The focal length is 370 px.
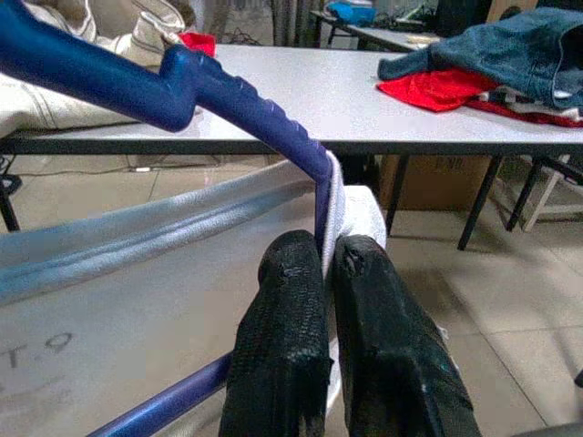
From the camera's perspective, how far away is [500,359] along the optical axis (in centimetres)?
117.7

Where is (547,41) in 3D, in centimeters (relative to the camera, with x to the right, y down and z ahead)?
(40.2, -28.2, 57.1)

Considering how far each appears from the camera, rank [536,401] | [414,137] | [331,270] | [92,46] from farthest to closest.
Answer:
[536,401]
[414,137]
[331,270]
[92,46]

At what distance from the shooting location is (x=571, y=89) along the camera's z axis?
555mm

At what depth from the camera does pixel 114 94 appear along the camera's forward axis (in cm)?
6.2

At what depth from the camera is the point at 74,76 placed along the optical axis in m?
0.061

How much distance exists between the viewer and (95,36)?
517mm

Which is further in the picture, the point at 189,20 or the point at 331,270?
the point at 189,20

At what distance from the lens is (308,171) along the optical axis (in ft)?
0.304

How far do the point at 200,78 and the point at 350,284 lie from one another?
1.92 inches

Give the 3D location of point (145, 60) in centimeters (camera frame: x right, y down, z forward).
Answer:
(-17.6, -19.2, 43.8)

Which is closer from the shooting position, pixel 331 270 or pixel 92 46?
pixel 92 46

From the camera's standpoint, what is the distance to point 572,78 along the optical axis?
1.833 feet

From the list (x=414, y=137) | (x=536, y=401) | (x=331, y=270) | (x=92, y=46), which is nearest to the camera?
(x=92, y=46)

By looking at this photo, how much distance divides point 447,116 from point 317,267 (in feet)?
1.910

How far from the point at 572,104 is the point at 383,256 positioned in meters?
0.648

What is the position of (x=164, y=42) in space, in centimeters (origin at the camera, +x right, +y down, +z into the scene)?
(-14.3, -19.9, 40.8)

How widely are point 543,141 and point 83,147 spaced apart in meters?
0.596

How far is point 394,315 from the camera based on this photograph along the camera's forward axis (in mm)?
63

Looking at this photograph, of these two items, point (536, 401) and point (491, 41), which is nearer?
point (491, 41)

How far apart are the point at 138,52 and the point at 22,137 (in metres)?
0.162

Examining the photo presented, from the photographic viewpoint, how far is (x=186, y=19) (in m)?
0.585

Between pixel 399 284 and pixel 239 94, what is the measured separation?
0.161ft
